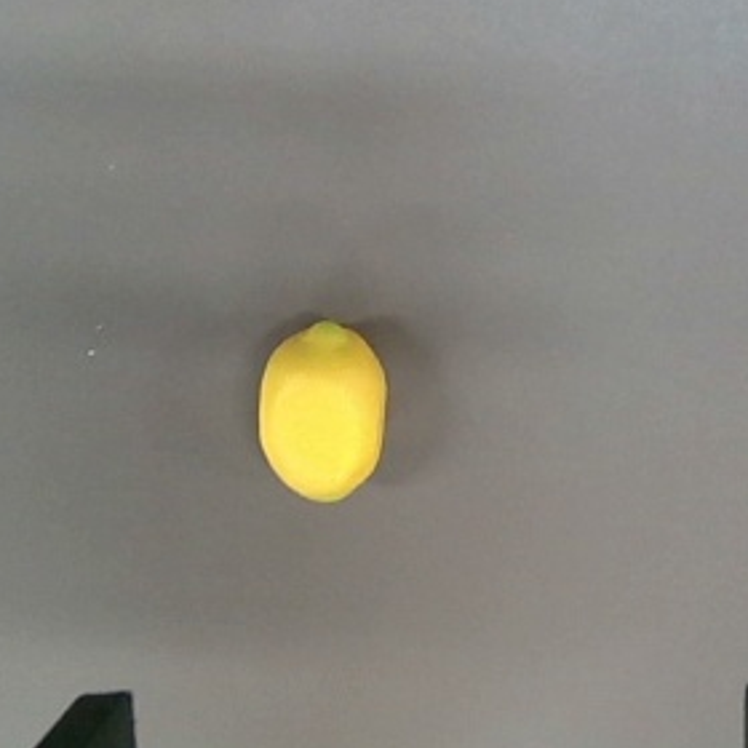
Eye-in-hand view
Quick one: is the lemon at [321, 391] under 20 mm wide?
no

